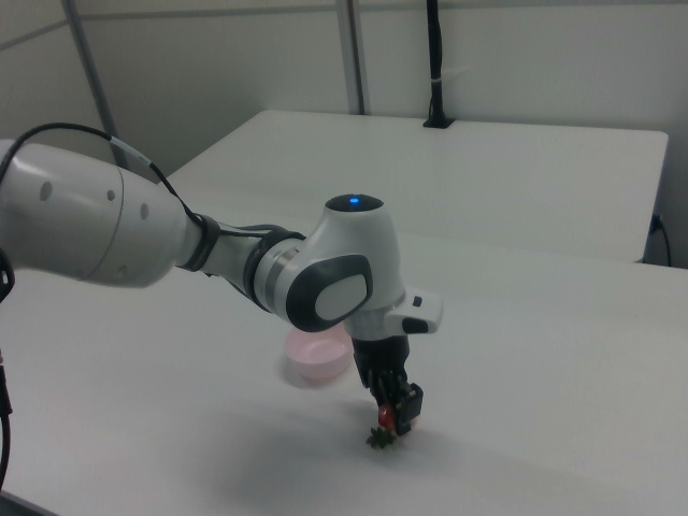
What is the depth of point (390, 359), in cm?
84.1
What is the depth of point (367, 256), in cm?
75.5
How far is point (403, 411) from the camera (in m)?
0.860
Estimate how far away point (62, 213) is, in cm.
52.9
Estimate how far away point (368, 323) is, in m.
0.804
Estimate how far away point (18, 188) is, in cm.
51.1
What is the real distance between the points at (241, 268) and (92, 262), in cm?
24.3
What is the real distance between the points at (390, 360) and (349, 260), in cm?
17.5
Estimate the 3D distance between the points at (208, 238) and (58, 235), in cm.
22.5
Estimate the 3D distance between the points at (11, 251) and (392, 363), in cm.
48.3
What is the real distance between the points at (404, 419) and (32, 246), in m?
0.527
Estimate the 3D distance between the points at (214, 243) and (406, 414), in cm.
34.0
